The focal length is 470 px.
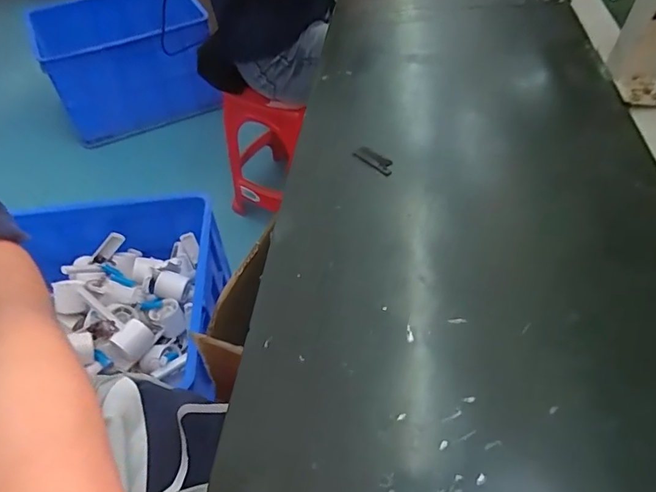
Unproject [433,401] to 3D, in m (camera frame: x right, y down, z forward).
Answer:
(0.060, 0.089, 0.266)

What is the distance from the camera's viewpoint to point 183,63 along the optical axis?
1758mm

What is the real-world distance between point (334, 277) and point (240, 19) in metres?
0.924

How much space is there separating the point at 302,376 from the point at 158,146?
1.869m

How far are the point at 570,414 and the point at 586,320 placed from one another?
7.0 cm

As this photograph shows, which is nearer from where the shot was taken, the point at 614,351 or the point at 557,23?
the point at 614,351

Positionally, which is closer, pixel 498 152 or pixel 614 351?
pixel 614 351

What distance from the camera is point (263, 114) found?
1.238 metres

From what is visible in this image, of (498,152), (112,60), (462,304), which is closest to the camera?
(462,304)

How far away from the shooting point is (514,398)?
26.5cm

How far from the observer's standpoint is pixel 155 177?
203.2 cm

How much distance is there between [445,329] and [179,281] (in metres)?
0.765

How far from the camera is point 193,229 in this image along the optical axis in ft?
3.636

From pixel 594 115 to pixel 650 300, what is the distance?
0.212 metres

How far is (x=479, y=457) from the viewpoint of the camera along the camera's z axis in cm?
24.4

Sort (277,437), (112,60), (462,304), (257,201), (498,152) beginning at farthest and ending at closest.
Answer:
(112,60)
(257,201)
(498,152)
(462,304)
(277,437)

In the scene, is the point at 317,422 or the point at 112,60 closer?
the point at 317,422

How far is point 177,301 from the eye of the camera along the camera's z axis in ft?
3.104

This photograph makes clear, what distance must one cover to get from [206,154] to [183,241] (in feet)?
2.896

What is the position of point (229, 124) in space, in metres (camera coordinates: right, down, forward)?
(-0.278, -0.337, 1.353)

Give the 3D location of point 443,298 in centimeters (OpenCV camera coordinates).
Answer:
(7.6, 3.5, 31.0)

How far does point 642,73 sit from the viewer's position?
0.457m

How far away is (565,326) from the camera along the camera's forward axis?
0.298 m
